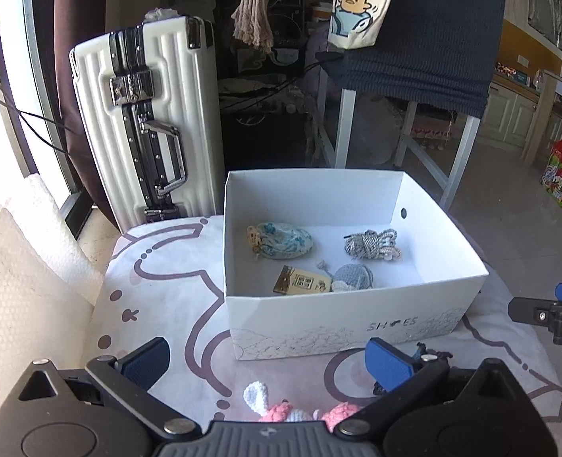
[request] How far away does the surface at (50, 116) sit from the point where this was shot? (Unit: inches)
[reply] Roughly 16.6 inches from the viewpoint.
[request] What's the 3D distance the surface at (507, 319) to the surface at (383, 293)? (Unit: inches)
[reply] They're about 12.5 inches apart.
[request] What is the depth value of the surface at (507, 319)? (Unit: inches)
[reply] 15.0 inches.
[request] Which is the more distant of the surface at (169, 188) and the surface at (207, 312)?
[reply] The more distant is the surface at (169, 188).
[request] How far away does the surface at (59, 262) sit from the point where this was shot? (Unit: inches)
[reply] The camera is 13.9 inches from the surface at (59, 262).
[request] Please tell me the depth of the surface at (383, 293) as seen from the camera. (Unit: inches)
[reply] The camera is 10.7 inches from the surface at (383, 293).
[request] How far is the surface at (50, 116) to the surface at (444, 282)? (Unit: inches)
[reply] Straight line: 27.4 inches.
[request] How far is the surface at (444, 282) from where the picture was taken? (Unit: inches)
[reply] That's 11.1 inches.
